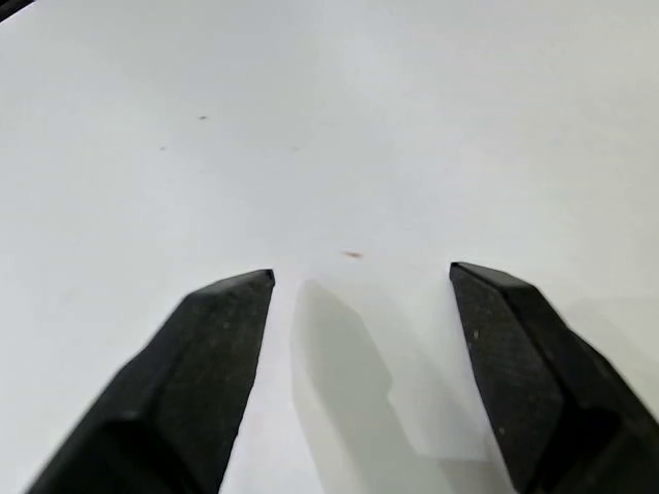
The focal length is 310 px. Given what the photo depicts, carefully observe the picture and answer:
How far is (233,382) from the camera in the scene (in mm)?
72

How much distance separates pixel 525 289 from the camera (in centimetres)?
7.0

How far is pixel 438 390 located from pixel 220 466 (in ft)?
0.199

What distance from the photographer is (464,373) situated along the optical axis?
9.3cm

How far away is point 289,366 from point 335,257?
0.042 m

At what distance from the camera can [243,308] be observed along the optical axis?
0.079m

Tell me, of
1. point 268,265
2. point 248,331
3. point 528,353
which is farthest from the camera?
point 268,265

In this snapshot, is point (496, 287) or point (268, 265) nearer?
point (496, 287)

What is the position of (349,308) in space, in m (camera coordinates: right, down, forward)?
(0.003, 0.016, 0.108)

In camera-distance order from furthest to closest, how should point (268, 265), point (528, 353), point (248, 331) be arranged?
point (268, 265)
point (248, 331)
point (528, 353)

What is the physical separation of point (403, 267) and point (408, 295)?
1.1 centimetres

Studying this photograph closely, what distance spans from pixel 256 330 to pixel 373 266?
47mm

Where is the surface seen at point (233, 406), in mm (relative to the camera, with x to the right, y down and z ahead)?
(-25, 33, 71)

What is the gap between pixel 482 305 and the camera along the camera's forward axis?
77mm

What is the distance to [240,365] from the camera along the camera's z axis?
2.97 inches

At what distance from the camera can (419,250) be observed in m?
0.112

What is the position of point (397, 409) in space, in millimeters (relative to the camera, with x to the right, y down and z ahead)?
(17, 43, 92)

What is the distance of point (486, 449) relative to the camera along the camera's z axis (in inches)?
3.35

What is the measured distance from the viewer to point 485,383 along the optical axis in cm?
7.6

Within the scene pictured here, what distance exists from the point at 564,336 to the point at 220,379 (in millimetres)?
69

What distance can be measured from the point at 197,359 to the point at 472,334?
0.221ft

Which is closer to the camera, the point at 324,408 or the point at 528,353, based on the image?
the point at 528,353
